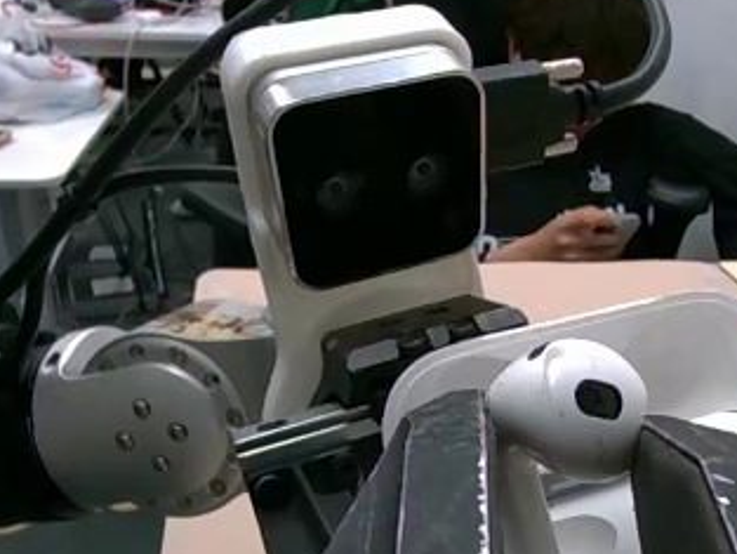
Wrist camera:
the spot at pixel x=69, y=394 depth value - 27.5 centimetres
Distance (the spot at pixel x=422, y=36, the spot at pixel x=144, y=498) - 17.0 centimetres
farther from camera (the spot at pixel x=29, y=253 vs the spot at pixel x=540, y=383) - The spot at pixel x=29, y=253
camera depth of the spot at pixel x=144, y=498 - 28.3 centimetres
